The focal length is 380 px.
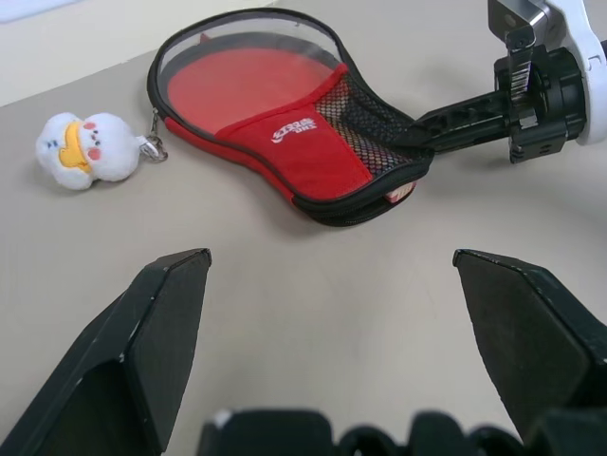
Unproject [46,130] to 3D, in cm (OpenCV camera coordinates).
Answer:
(-17.1, -6.7, 24.7)

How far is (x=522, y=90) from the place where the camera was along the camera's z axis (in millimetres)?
219

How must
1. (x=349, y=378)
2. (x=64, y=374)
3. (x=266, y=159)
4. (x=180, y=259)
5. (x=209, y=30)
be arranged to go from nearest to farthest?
(x=64, y=374) < (x=180, y=259) < (x=349, y=378) < (x=266, y=159) < (x=209, y=30)

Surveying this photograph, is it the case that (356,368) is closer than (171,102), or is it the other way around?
(356,368)

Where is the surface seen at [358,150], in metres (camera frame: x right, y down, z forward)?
(0.038, -0.054, 0.256)

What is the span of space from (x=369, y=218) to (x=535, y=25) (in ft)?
0.468

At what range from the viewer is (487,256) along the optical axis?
92mm

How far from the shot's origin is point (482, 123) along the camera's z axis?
0.235m

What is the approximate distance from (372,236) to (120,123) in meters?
0.190

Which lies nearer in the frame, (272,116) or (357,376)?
(357,376)

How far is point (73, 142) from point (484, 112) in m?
0.265

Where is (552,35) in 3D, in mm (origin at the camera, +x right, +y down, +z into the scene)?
(142, -111, 211)

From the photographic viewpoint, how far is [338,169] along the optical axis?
0.243 m

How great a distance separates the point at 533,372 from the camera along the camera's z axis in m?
0.070

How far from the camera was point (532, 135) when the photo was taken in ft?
0.730

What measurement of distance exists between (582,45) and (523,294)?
7.75 inches

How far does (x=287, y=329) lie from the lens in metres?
0.205

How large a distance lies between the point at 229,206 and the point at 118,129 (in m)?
0.091

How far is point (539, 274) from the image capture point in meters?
0.074

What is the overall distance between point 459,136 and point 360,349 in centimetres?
14.8

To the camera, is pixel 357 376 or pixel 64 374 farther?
pixel 357 376

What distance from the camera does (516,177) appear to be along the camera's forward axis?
0.918 feet

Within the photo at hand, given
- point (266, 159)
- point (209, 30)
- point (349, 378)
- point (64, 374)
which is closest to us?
point (64, 374)
